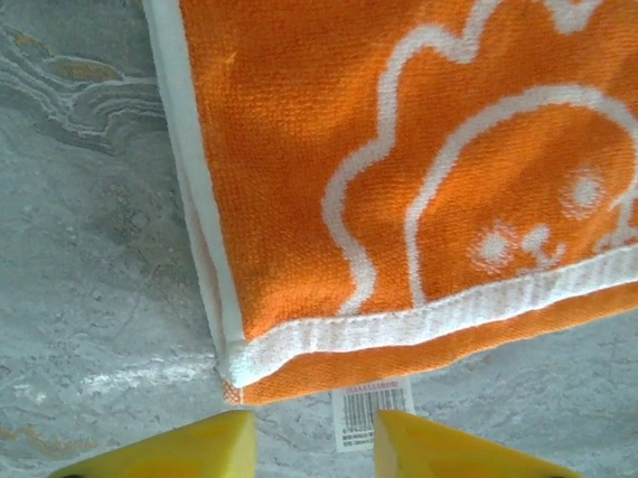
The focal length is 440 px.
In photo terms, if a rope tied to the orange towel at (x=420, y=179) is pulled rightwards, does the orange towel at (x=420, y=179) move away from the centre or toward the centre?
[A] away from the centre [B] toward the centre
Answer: A
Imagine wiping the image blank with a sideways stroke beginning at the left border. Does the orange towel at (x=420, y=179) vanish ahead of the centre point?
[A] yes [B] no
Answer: B
